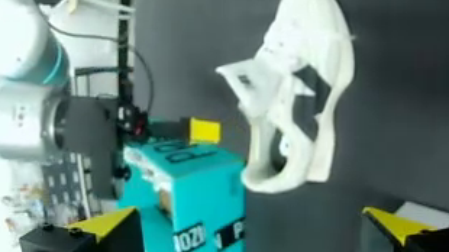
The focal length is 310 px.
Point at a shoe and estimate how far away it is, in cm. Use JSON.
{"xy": [288, 89], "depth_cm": 37.4}
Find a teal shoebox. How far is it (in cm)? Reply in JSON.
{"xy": [186, 191], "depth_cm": 49.1}
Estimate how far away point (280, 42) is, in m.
0.390
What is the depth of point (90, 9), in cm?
277.6
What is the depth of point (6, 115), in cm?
25.2
